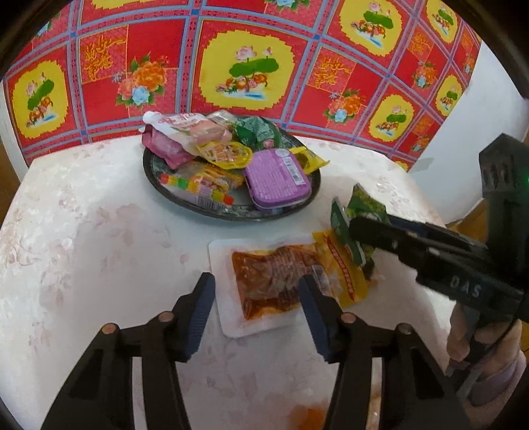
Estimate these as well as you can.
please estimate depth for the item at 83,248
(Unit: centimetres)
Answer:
Approximately 11.2 centimetres.
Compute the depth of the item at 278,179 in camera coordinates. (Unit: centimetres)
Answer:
Approximately 15.4 centimetres.
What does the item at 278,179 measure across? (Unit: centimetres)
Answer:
Approximately 4.7 centimetres.
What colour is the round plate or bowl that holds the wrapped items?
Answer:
It is black.
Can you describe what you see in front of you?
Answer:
I see a dark dish piled with colourful wrapped packets on a pale tabletop, a clear packet with brown contents lying in front of it, black gripper parts reaching in, a hand at the right edge, and a red and yellow patterned covering behind.
